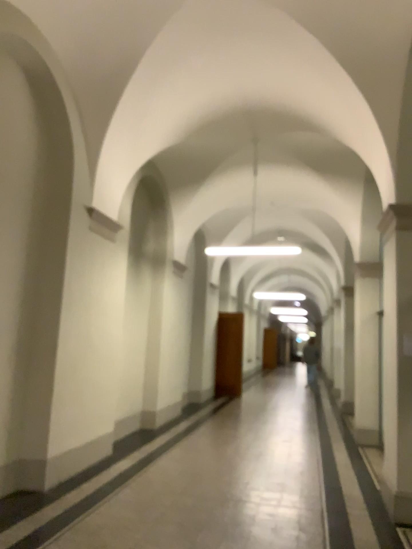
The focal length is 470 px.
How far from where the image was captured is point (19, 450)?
4.59m

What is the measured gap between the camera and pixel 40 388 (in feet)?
15.7

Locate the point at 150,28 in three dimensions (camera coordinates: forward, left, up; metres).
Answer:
(4.89, 0.59, 2.56)

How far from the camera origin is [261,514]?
432 cm

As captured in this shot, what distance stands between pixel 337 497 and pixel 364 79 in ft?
13.7

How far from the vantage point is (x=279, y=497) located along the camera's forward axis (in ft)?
15.5

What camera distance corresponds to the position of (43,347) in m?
4.83

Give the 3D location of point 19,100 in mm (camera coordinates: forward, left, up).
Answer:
(4621, 1850, 1699)

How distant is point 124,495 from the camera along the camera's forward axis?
4.61 m

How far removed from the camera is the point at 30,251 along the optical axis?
4.93m

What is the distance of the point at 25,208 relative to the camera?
4801 mm

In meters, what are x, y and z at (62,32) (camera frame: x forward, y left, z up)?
(4.50, 1.39, 2.31)

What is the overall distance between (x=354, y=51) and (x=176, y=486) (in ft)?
15.5

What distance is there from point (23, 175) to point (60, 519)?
10.6ft

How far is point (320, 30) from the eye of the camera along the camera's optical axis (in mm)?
4555
